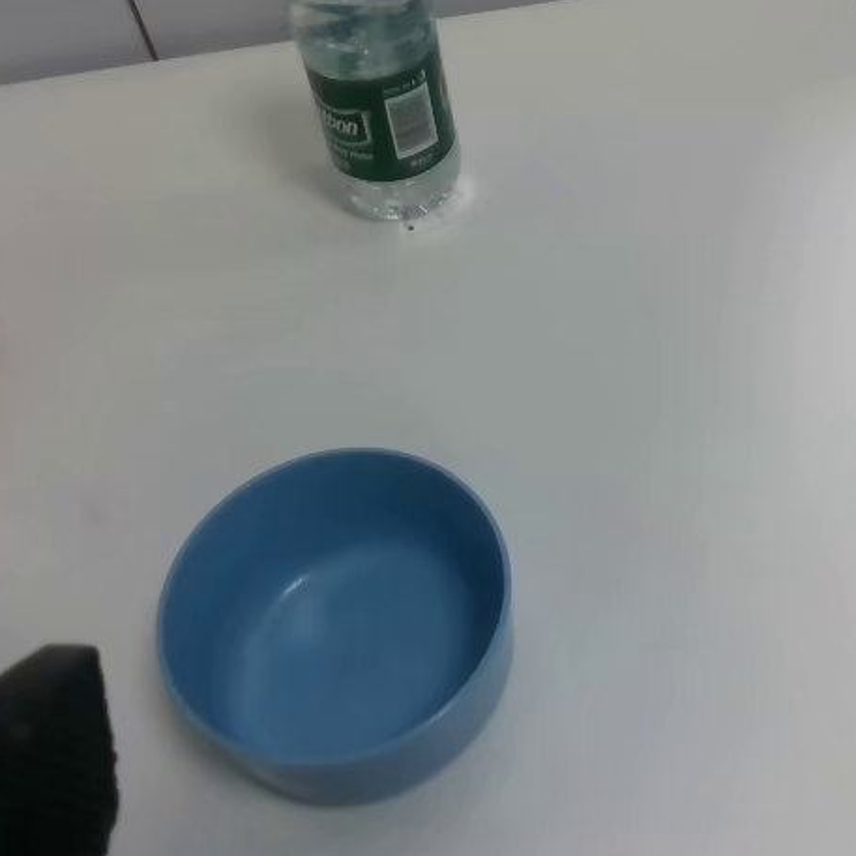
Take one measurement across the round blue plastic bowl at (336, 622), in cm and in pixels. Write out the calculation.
Physical span ≈ 11.5 cm
Edge pixels: (224, 500), (467, 743)
Apparent span = √((467 - 224)² + (743 - 500)²) = 344 px
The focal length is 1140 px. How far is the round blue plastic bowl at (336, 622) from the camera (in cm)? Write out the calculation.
Depth = focal length · physical span / apparent span = 1140 · 11.5 / 344 = 38.1 cm
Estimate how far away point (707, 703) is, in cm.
38.3
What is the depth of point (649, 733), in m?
0.379
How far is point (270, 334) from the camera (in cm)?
50.5
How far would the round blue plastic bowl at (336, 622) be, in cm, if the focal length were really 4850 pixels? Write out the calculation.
Depth = focal length · physical span / apparent span = 4850 · 11.5 / 344 = 162.1 cm
